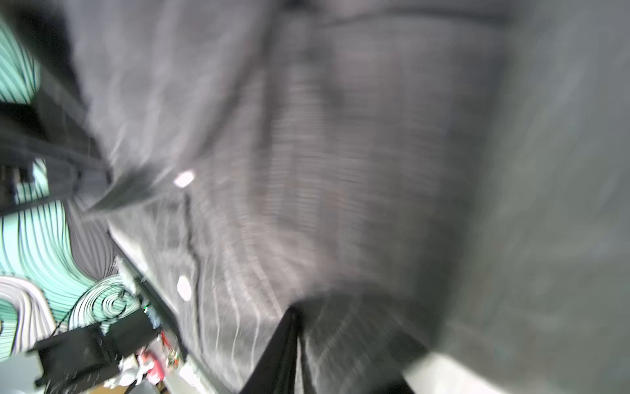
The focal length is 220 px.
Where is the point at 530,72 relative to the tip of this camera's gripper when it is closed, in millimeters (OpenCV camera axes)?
(45, -75, -47)

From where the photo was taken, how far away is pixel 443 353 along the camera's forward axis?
0.257 ft

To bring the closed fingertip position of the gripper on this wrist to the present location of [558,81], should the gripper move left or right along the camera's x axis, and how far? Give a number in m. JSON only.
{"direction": "right", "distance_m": 0.050}

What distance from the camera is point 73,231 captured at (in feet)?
1.728

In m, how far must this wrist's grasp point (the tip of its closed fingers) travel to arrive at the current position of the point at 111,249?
0.755

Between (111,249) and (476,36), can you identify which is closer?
(476,36)

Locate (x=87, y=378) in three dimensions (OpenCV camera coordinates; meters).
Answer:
(-0.339, 0.247, 0.317)

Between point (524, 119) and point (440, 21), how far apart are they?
0.092 feet

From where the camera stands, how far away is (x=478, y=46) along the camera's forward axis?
4.8cm

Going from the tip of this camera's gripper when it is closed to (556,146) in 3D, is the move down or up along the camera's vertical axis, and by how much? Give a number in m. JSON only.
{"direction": "up", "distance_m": 0.060}

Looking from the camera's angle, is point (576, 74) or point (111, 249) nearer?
point (576, 74)

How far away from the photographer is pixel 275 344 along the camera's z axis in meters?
0.074

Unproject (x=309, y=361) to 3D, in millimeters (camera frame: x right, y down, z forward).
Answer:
(-6, 68, 96)

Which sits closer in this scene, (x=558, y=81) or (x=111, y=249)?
(x=558, y=81)

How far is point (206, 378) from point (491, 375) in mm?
408

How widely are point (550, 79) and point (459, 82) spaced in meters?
0.017

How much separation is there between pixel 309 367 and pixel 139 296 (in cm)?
52.2

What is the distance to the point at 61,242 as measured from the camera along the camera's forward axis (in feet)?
1.696

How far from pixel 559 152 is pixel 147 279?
0.548 metres

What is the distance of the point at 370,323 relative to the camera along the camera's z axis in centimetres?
9.0

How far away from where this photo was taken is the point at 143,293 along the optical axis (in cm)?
42.1

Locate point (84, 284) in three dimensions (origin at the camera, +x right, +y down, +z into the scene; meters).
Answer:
(-0.616, 0.219, 0.570)

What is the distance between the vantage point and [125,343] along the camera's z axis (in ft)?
1.187

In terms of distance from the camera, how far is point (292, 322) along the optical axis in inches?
3.34
